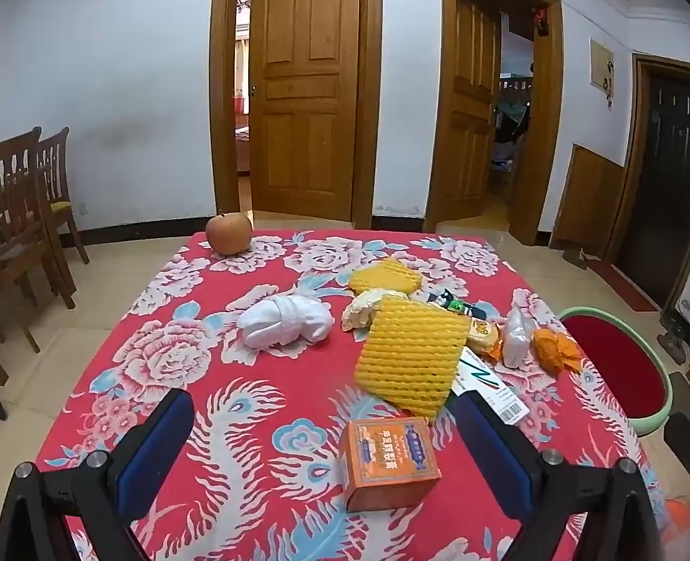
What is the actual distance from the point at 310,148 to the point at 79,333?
1775mm

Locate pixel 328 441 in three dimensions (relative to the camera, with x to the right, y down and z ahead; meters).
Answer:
(-0.011, 0.113, 0.199)

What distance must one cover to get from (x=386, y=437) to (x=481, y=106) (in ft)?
8.606

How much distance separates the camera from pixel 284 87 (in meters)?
1.808

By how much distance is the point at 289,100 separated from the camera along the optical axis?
185.2 centimetres

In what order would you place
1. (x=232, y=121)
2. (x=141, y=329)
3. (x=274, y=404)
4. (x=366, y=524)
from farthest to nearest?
(x=232, y=121) → (x=141, y=329) → (x=274, y=404) → (x=366, y=524)

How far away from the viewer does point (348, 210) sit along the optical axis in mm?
2117

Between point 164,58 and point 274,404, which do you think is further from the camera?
point 164,58

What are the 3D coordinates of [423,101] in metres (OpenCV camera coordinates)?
(0.478, -1.067, 1.595)

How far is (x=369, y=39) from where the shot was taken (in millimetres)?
1381

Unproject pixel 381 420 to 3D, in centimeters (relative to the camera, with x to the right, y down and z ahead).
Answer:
(2.2, 8.1, 16.8)

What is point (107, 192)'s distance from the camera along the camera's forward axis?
5.362ft

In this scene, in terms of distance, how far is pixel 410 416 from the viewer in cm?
22.0

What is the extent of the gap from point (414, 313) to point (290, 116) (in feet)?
6.803

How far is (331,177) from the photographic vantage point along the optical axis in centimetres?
204.6

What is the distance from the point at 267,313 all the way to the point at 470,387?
0.596 ft

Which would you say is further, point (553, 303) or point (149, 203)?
point (149, 203)

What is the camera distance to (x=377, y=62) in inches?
57.44

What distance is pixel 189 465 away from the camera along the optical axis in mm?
165

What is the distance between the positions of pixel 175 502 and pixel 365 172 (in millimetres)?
1881

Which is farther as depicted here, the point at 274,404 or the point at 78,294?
the point at 78,294

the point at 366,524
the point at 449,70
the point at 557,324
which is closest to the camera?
the point at 366,524

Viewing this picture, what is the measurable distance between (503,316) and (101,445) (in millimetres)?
434
